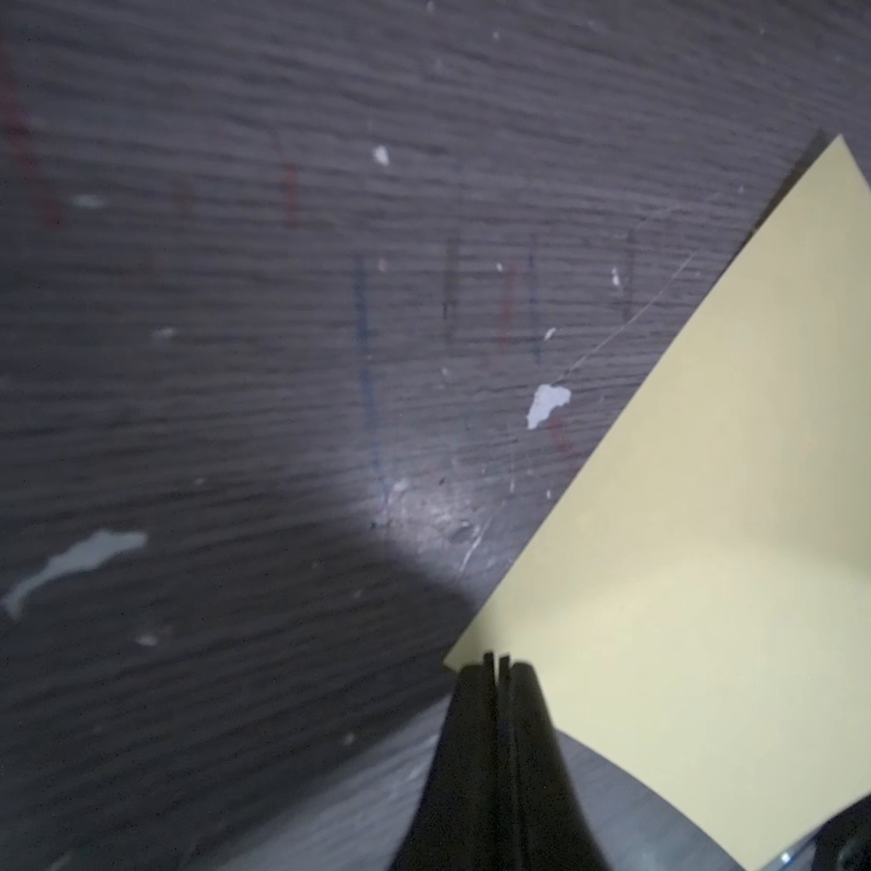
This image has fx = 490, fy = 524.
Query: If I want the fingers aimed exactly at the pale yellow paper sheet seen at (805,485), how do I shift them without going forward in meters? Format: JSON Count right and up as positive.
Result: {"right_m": 0.083, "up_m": 0.019}
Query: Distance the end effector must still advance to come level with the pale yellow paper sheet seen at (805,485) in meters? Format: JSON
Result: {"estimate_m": 0.042}
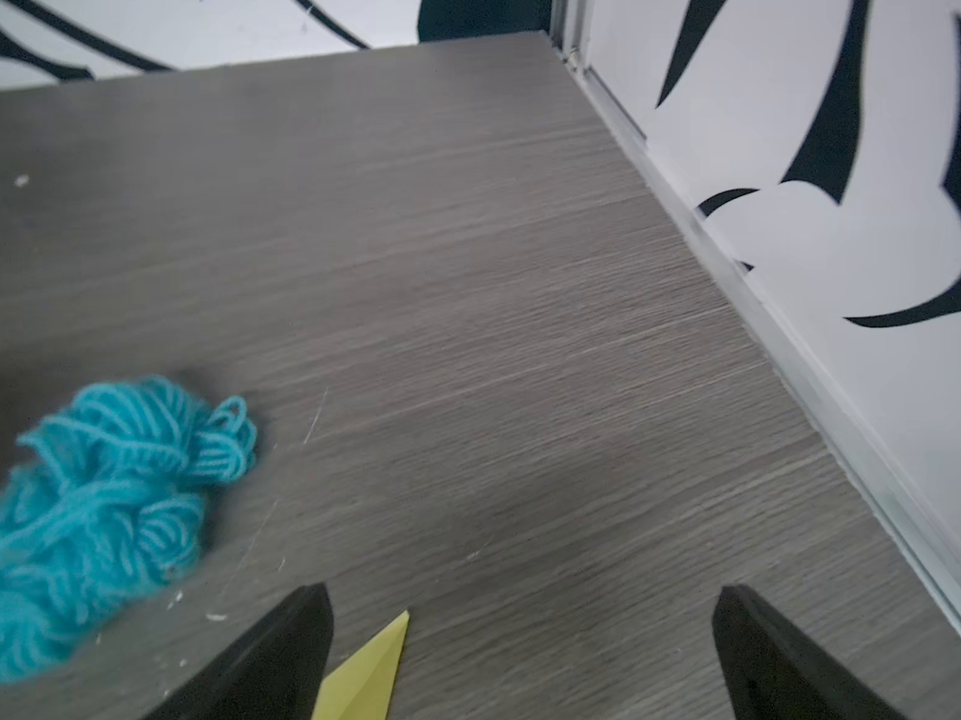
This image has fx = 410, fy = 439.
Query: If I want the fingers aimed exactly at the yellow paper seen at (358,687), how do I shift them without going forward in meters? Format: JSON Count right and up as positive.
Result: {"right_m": -0.067, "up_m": -0.081}
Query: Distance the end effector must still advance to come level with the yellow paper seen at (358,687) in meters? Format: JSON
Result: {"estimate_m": 0.026}
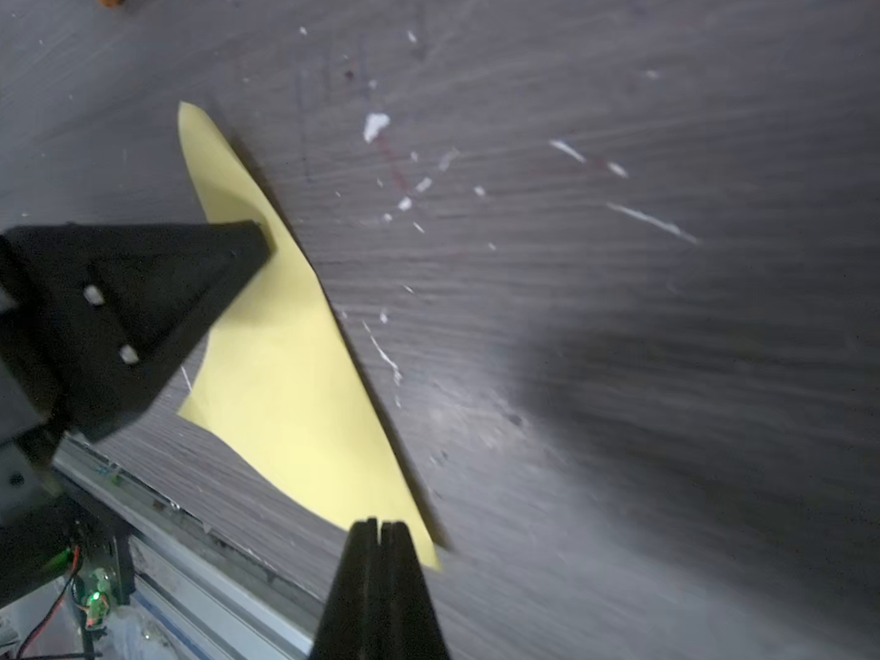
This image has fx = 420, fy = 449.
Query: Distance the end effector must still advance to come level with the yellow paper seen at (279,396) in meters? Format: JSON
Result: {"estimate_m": 0.088}
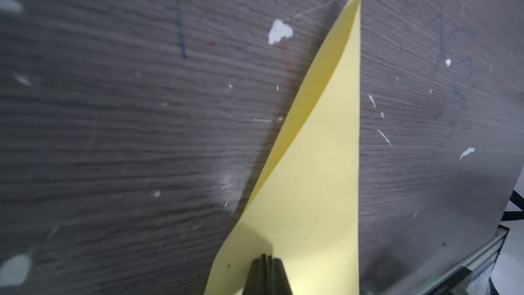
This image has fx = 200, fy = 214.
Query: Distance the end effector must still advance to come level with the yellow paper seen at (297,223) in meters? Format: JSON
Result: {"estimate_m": 0.007}
